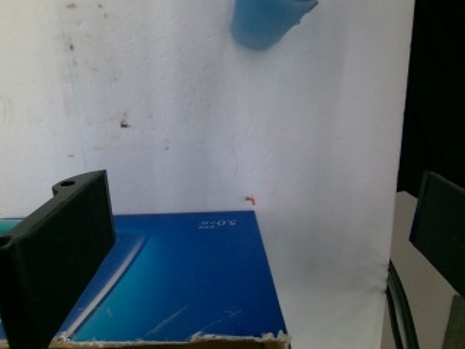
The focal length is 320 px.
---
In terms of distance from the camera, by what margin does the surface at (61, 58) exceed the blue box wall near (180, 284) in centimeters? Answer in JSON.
{"answer_cm": 7.5}
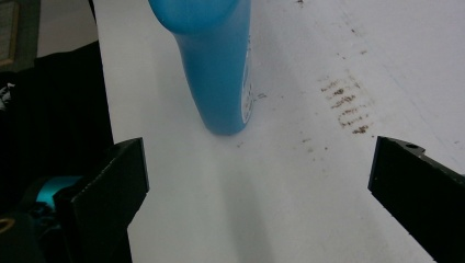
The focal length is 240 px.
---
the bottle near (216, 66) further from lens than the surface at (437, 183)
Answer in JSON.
{"answer": true}
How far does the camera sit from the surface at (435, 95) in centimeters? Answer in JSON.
{"answer_cm": 23.8}
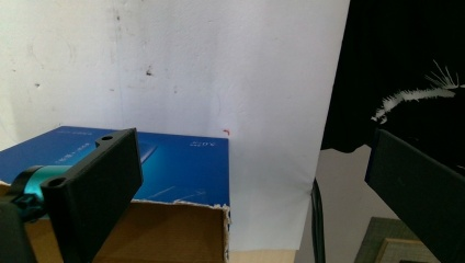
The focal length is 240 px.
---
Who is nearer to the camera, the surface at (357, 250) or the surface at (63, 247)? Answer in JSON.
{"answer": "surface at (63, 247)"}
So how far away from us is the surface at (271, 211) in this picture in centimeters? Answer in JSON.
{"answer_cm": 40.5}
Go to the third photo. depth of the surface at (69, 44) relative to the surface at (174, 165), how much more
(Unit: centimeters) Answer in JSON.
{"answer_cm": 4.7}
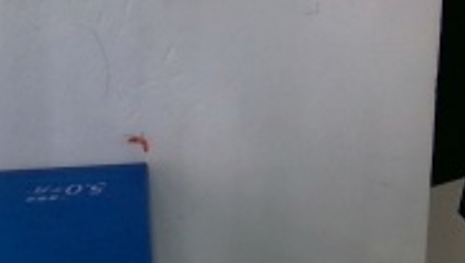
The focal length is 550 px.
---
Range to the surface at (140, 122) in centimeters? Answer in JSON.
{"answer_cm": 26.1}
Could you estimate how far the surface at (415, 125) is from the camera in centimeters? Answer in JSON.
{"answer_cm": 28.6}
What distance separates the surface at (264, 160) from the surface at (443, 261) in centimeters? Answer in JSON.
{"answer_cm": 95.8}
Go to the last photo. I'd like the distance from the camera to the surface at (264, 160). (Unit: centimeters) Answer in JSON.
{"answer_cm": 27.8}
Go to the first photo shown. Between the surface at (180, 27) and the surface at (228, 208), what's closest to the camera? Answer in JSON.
{"answer": "surface at (180, 27)"}
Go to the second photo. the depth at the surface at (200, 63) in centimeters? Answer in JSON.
{"answer_cm": 13.9}
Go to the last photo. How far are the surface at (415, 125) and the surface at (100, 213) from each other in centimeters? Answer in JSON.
{"answer_cm": 16.3}
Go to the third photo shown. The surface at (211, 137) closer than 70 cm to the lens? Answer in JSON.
{"answer": true}
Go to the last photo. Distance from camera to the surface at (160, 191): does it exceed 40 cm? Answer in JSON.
{"answer": false}
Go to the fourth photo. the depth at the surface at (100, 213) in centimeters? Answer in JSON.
{"answer_cm": 21.5}
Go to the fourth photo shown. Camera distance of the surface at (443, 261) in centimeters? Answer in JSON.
{"answer_cm": 112.6}
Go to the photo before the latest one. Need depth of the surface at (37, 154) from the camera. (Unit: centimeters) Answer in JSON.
{"answer_cm": 25.4}
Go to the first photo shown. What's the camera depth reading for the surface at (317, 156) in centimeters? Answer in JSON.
{"answer_cm": 29.9}
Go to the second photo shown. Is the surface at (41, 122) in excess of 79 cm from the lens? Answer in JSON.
{"answer": false}
